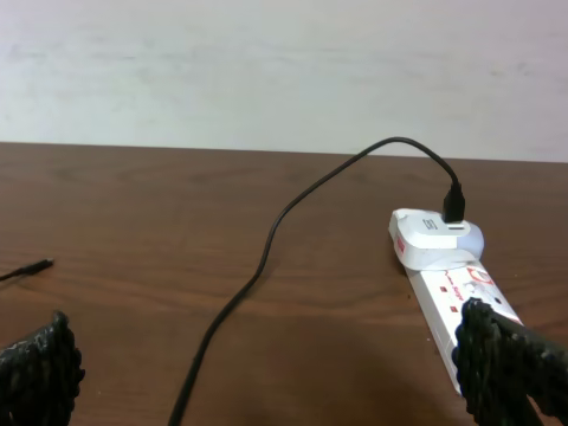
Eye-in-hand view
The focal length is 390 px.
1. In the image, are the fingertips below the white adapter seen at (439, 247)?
Yes.
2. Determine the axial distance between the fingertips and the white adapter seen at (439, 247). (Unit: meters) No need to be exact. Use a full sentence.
The approach depth from the fingertips to the white adapter seen at (439, 247) is about 0.21 meters.
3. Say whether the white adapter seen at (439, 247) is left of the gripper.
No.
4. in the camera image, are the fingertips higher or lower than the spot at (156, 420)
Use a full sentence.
The fingertips are higher in the camera image.
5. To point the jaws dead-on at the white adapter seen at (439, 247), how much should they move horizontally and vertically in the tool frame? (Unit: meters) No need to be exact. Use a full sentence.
Aligning the claw with the white adapter seen at (439, 247) in the tool frame takes 0.15 meters right and 0.09 meters down.
